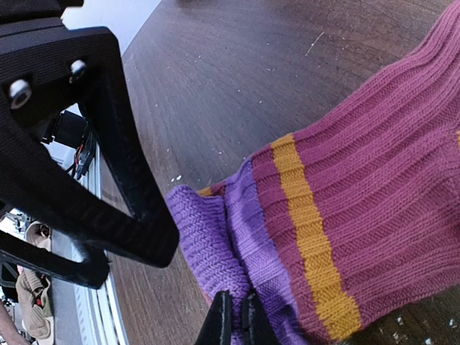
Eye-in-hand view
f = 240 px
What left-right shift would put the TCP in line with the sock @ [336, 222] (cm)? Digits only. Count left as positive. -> -3.3
